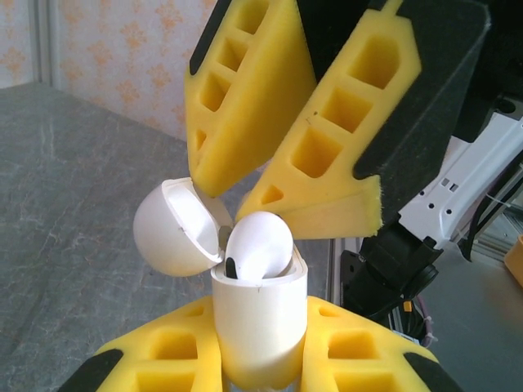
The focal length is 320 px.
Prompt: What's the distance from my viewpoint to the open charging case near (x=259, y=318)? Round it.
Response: I'd estimate 6 centimetres.

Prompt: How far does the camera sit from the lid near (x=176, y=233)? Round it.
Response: About 6 centimetres.

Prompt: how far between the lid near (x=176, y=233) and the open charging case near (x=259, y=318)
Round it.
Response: About 2 centimetres.

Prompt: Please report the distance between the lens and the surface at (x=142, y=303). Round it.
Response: Looks like 36 centimetres.

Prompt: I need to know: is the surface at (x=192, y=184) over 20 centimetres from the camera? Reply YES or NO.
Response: NO.

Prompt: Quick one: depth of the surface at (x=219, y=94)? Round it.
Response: Around 10 centimetres.

